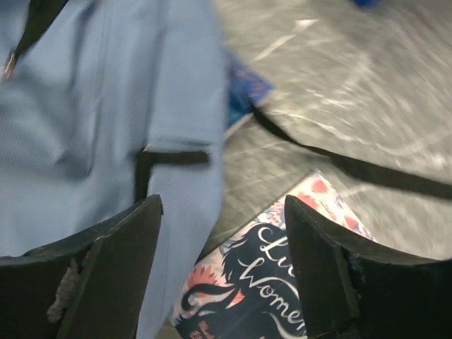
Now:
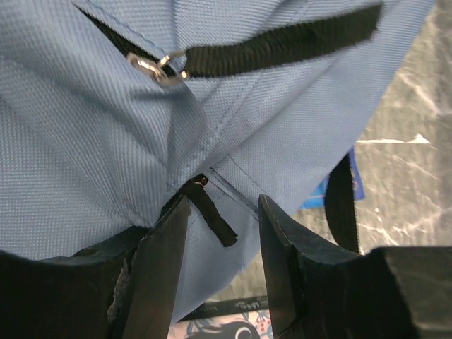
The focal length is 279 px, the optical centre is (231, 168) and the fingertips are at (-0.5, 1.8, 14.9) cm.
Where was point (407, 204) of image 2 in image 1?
[333, 71]
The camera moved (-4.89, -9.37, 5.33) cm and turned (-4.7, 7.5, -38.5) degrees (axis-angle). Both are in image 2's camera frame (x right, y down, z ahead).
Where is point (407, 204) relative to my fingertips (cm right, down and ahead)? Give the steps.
In image 1: (333, 71)
Lens distortion: small
Without the rotation = (333, 71) rotated by (4.7, -7.5, 38.5) degrees = (341, 124)
Disparity in y = 124 − 204 = -80 px
Pixels from centre = 124 − 168 = -44 px
Depth = (focal length × move down − pixels from centre × move ahead) / disparity = (279 × (-9.37) − (-44) × 5.33) / (-80) = (-2614.23 − (-234.52)) / (-80) = -2379.71 / (-80) = 29.7 cm
Right of the camera ≈ 18.9 cm
Down from the camera ≈ 3.9 cm
Offset = (right, down, depth) − fingertips = (18.9, 3.9, 29.7) − (-0.5, 1.8, 14.9) = (19.4, 2.1, 14.8) cm
Between the fingers? no
